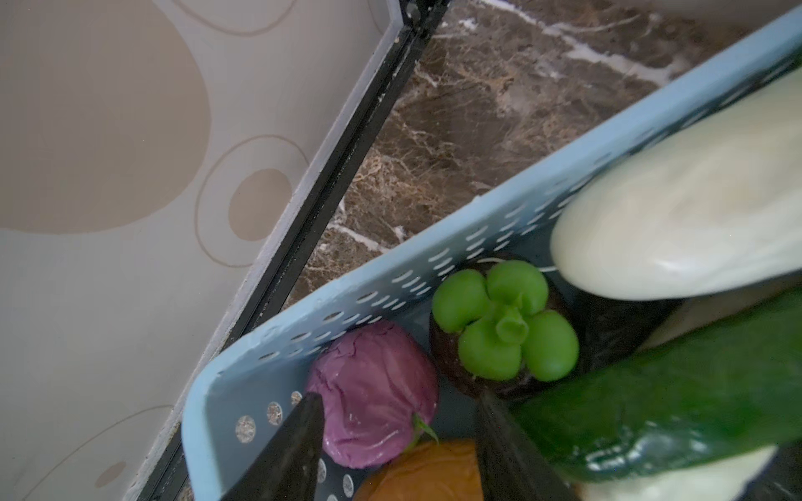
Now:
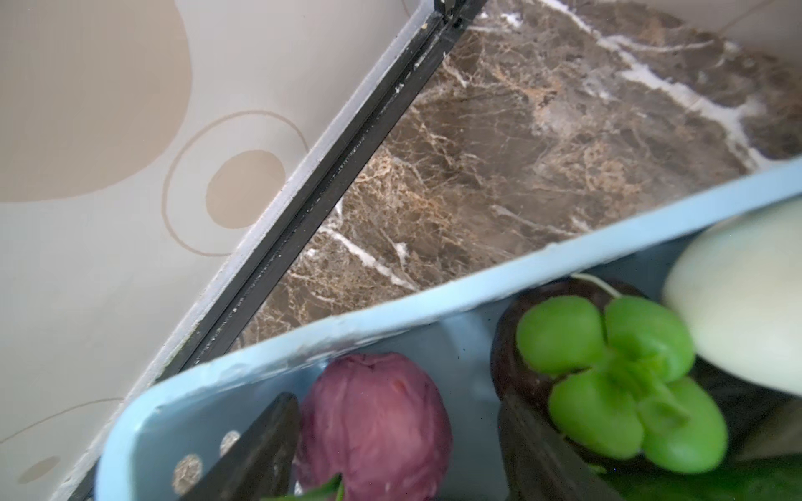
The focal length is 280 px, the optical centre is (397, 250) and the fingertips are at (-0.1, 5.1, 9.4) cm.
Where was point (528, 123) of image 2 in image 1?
[493, 108]
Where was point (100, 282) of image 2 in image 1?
[153, 298]
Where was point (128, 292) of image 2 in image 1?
[175, 306]
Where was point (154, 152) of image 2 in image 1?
[188, 183]
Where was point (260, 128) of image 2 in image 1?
[266, 150]
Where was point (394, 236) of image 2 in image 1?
[392, 221]
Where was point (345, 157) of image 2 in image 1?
[342, 165]
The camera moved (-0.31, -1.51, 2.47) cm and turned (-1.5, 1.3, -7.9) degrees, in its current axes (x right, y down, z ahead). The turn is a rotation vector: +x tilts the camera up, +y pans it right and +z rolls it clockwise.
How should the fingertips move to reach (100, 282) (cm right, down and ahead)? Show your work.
Match in image 1: (153, 298)
Lens distortion: small
Corrected for the turn = (153, 298) rotated by (1.5, -1.3, 7.9) degrees = (138, 256)
Parallax in x = 138 - 100 = 38 px
Pixels from centre = 138 - 397 = -259 px
Depth = (focal length · move right - pixels from centre · move ahead) / parallax = (280 · (-0.31) - (-259) · 2.47) / 38 = (-86.8 - (-639.73)) / 38 = 552.93 / 38 = 14.6 cm
Right of the camera ≈ -15.6 cm
Down from the camera ≈ 1.5 cm
Offset = (right, down, depth) - fingertips = (-15.6, 1.5, 14.6) - (-0.1, 5.1, 9.4) = (-15.5, -3.6, 5.2) cm
If I closed now, would that point be between the fingertips? no
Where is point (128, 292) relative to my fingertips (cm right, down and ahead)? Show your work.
Match in image 1: (175, 306)
Lens distortion: small
Corrected for the turn = (175, 306) rotated by (1.5, -1.3, 7.9) degrees = (160, 268)
Parallax in x = 160 - 128 = 32 px
Pixels from centre = 160 - 397 = -237 px
Depth = (focal length · move right - pixels from centre · move ahead) / parallax = (280 · (-0.31) - (-237) · 2.47) / 32 = (-86.8 - (-585.39)) / 32 = 498.59 / 32 = 15.6 cm
Right of the camera = (x - centre x) · depth / focal length = (128 - 397) · 15.6 / 280 = -15.0 cm
Down from the camera = (y - centre y) · depth / focal length = (292 - 250) · 15.6 / 280 = 2.3 cm
Offset = (right, down, depth) - fingertips = (-15.0, 2.3, 15.6) - (-0.1, 5.1, 9.4) = (-14.9, -2.8, 6.2) cm
If I closed now, would that point be between the fingertips? no
